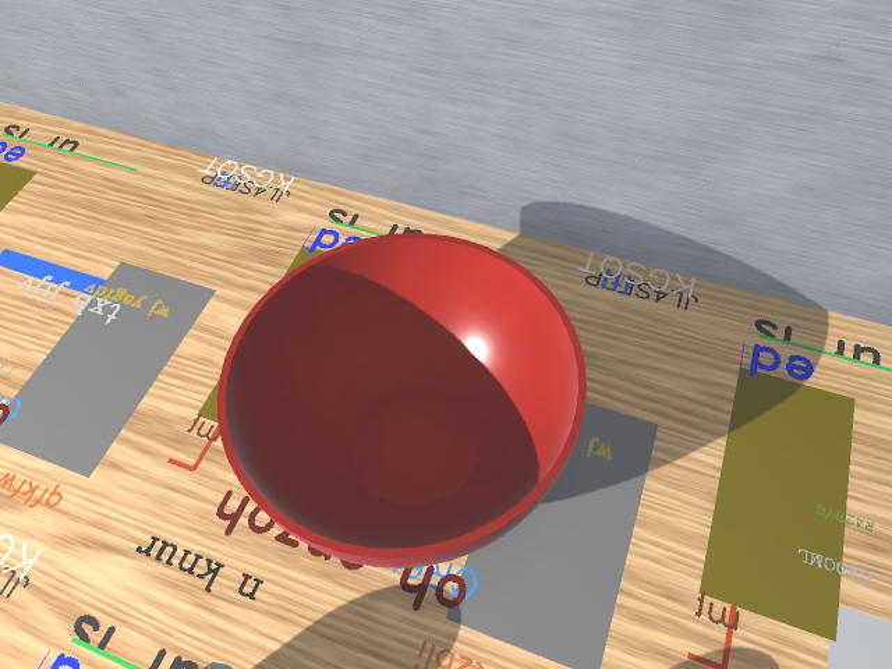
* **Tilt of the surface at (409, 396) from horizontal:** 0°
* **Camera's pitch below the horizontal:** 57°
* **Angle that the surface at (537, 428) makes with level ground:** 53°
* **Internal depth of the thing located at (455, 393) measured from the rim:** 0.080 meters
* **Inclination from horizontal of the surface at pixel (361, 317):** 57°
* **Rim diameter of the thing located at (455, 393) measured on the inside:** 0.167 meters
